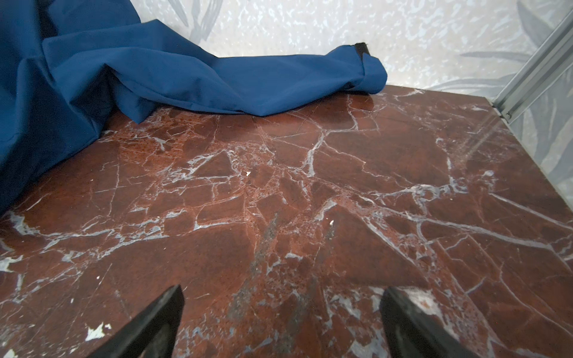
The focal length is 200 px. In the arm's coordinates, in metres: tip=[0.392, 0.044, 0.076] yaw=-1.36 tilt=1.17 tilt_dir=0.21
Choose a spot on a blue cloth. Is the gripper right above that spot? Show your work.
Blue cloth: pixel (84, 61)
Spot straight below the gripper: (275, 320)
Gap right in the image ≈ -0.217 m
Gap up in the image ≈ 0.223 m
Image right, in the arm's axes = (cos(yaw), sin(yaw)) = (cos(-1.36), sin(-1.36)) = (0.209, -0.978)
Image up, in the arm's axes = (-sin(yaw), cos(yaw)) = (0.978, 0.209)
Move = gap right × image right + gap up × image up = -0.217 × (0.209, -0.978) + 0.223 × (0.978, 0.209) = (0.173, 0.259) m
Target = tip + move = (0.392, 0.044) + (0.173, 0.259) = (0.565, 0.303) m
Distance to move = √(0.173² + 0.259²) = 0.311 m
Lined up (within 0.02 m)? 0.311 ≥ 0.02, so no
